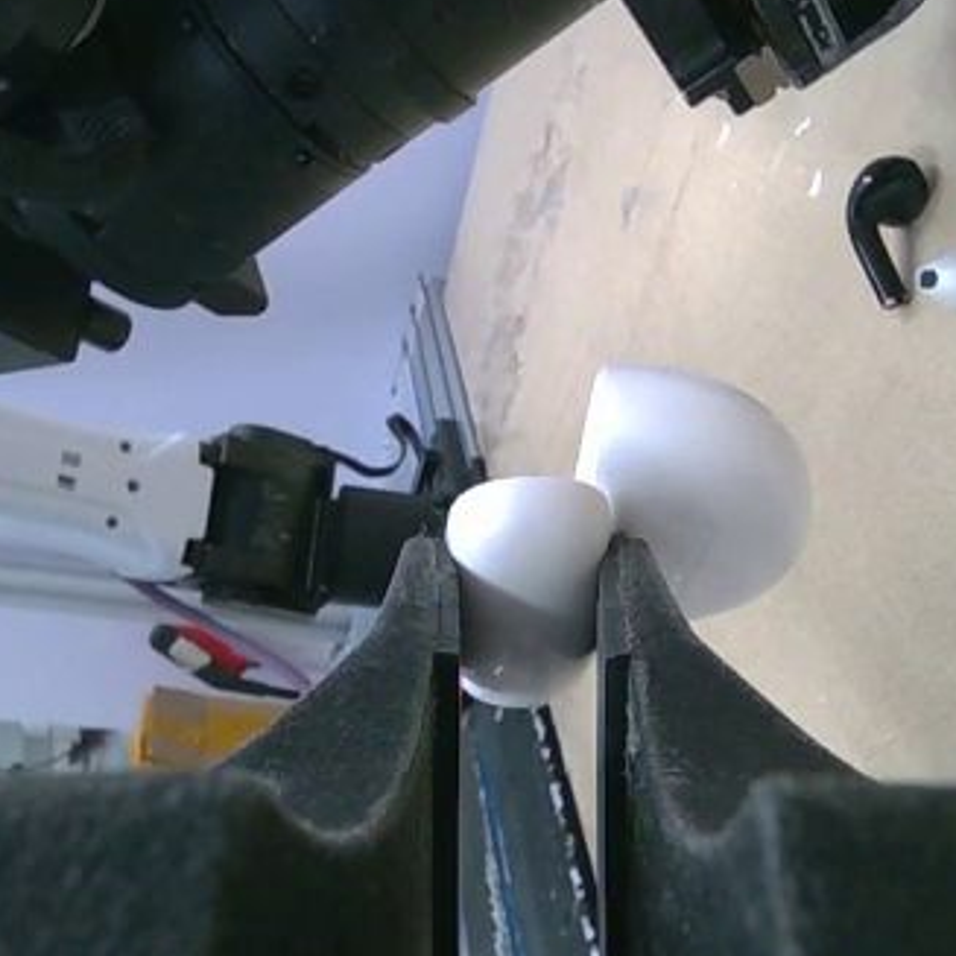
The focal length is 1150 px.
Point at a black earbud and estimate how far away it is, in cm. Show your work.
Location: (893, 188)
Edges: (871, 287), (898, 158)
Apparent size = √((898 - 871)² + (287 - 158)²) = 132 px
True size ≈ 2.8 cm
Distance from the camera = focal length · true size / apparent size = 1150 · 2.8 / 132 = 24.4 cm
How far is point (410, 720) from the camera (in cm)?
8.7
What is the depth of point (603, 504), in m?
0.14
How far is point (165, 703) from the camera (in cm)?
95.9
